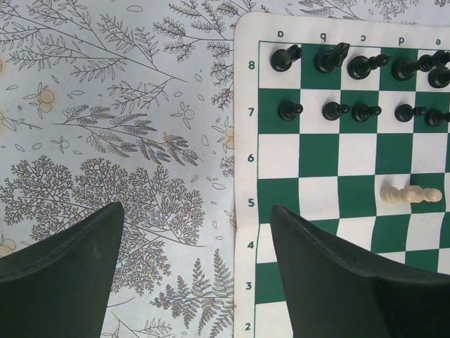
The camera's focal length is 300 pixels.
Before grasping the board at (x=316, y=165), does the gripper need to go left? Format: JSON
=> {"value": false}
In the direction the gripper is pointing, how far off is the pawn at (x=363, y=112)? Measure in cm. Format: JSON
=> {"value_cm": 12}
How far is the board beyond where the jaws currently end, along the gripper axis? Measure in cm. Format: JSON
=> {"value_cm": 9}
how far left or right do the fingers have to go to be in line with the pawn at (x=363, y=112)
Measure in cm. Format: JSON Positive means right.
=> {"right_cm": 14}
